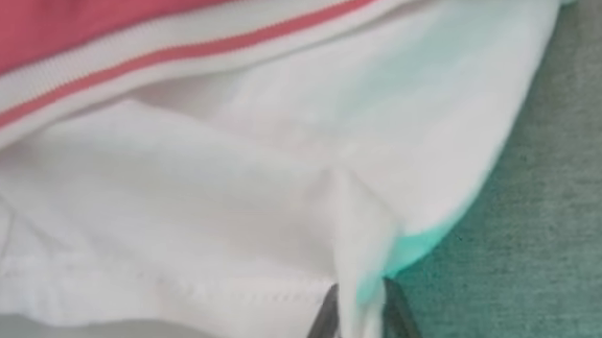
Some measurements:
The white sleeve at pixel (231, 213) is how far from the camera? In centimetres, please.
11.5 cm

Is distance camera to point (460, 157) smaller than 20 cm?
yes

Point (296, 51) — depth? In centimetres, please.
12.8 cm

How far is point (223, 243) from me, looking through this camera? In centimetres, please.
11.5 cm

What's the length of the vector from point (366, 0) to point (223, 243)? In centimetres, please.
6.4 cm

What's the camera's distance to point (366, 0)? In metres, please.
0.123 m

